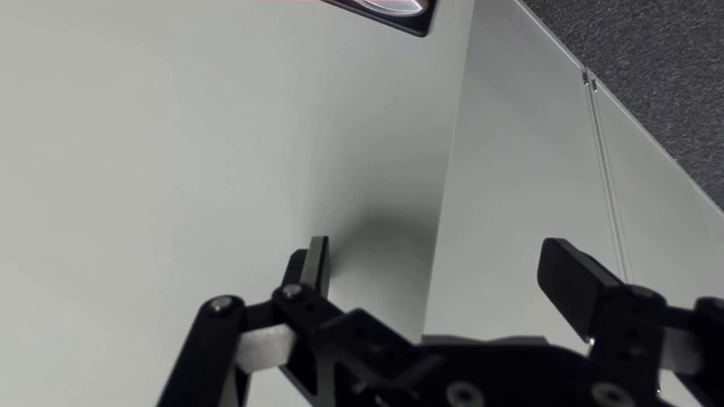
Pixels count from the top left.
how far is the surface at (651, 165) from the surface at (504, 172) in real life
Answer in cm. Return JSON.
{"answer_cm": 91.4}
Quick one: how much further out is the surface at (699, 47) than the surface at (578, 190) (cm)? Return JSON.
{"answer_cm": 32.7}
Is the surface at (669, 269) further back in the scene than the surface at (504, 172)? Return JSON.
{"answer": true}
Guess how far the surface at (663, 199) is from the lens. Answer in cm. Return JSON.
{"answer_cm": 119.7}
Which object, the surface at (651, 165) or the surface at (469, 230), has more distance to the camera? Return JSON.
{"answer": "surface at (651, 165)"}
How far does the surface at (578, 190) sit from the surface at (469, 230) (cm)? Return JSON.
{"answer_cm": 43.2}
